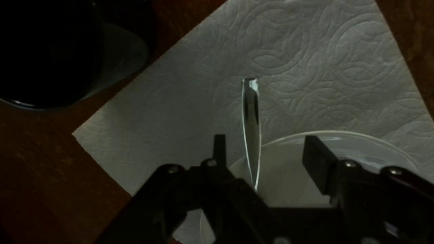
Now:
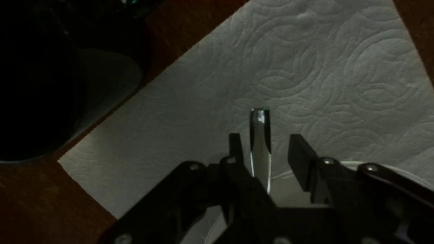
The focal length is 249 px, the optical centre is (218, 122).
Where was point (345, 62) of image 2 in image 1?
[328, 42]
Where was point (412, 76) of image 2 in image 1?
[388, 55]
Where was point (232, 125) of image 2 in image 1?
[228, 100]
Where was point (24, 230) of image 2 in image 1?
[39, 200]
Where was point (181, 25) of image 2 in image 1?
[183, 10]
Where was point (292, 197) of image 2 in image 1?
[282, 167]
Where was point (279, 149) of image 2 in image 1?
[270, 123]
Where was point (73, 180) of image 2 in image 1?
[85, 152]
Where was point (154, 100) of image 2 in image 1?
[159, 77]
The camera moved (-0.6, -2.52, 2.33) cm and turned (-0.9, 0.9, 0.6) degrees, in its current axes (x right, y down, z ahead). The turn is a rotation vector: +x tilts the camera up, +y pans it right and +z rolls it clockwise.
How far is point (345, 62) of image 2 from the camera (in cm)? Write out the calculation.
In image 1: (328, 42)
Lens distortion: small
Corrected for the turn = (328, 42) rotated by (0.9, -0.9, -0.6) degrees = (323, 37)
Disparity in y = 37 - 62 = -25 px
Pixels from centre = 37 - 122 = -85 px
Depth = (focal length * move down - pixels from centre * move ahead) / disparity = (249 * (-2.52) - (-85) * 2.33) / (-25) = (-627.48 - (-198.05)) / (-25) = -429.43 / (-25) = 17.2 cm
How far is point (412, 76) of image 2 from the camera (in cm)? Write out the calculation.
In image 1: (388, 55)
Lens distortion: small
Corrected for the turn = (388, 55) rotated by (0.9, -0.9, -0.6) degrees = (382, 50)
Disparity in x = 382 - 412 = -30 px
Pixels from centre = 382 - 218 = 164 px
Depth = (focal length * move right - pixels from centre * move ahead) / disparity = (249 * (-0.6) - 164 * 2.33) / (-30) = (-149.4 - 382.12) / (-30) = -531.52 / (-30) = 17.7 cm
